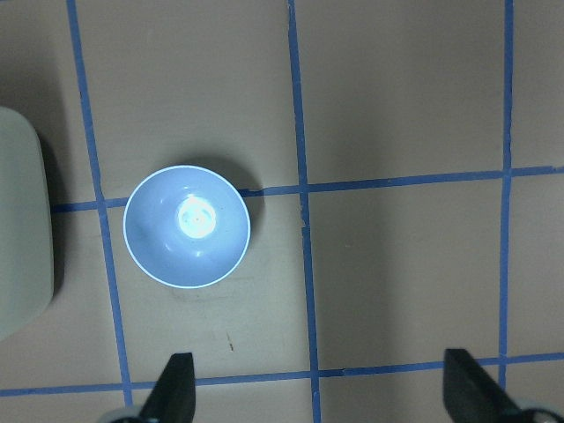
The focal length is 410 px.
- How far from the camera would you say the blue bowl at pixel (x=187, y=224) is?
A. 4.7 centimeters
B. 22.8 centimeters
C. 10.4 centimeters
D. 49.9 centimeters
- D. 49.9 centimeters
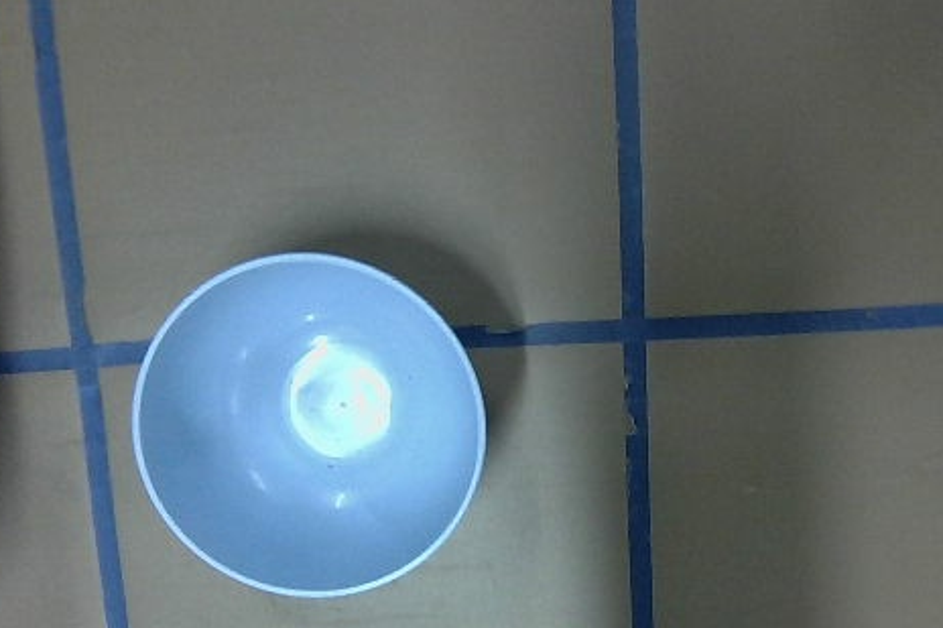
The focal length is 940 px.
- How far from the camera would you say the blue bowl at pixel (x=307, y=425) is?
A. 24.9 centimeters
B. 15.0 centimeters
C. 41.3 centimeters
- C. 41.3 centimeters
